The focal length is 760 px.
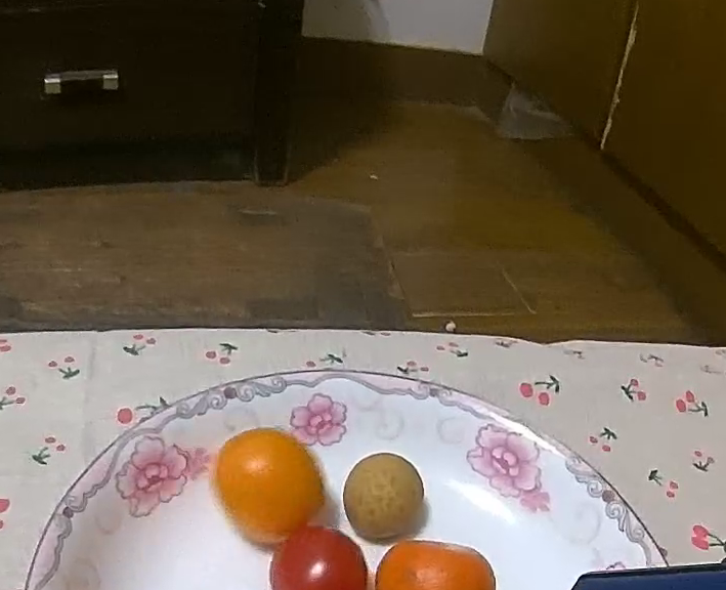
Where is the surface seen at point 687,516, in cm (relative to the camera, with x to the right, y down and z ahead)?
(13.2, 8.0, 27.8)

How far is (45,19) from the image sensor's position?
84.2cm

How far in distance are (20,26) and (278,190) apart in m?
0.409

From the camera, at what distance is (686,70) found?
911 millimetres

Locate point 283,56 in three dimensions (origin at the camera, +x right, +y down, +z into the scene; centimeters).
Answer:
(-9.3, -31.4, 96.8)

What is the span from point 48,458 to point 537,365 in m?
0.203

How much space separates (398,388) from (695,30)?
849 mm

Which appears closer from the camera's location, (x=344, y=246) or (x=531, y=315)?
(x=344, y=246)

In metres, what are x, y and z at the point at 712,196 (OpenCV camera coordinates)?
(0.439, -0.142, 0.893)

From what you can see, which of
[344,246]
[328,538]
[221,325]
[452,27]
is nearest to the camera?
[328,538]

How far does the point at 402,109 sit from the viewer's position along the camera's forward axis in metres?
1.430

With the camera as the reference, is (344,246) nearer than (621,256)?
Yes

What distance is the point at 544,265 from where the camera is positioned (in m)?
1.010

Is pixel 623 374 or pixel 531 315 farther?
pixel 531 315

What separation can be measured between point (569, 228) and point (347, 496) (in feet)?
3.135

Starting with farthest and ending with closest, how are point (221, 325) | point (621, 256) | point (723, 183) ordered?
point (621, 256), point (723, 183), point (221, 325)

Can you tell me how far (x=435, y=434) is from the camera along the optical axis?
0.259m

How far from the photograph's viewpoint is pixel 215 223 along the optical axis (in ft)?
1.417

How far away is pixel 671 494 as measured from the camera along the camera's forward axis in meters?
0.287

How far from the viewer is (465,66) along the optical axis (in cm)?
144.6

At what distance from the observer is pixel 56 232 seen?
1.331ft

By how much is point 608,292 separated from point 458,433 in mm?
781

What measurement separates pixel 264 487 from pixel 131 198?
0.284 m
